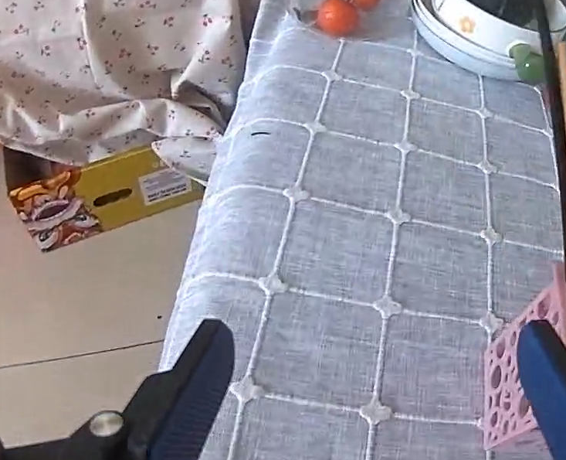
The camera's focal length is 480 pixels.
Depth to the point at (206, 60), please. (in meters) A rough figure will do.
0.53 m
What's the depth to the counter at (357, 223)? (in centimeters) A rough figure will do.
32 cm
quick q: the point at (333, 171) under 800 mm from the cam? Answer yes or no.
yes
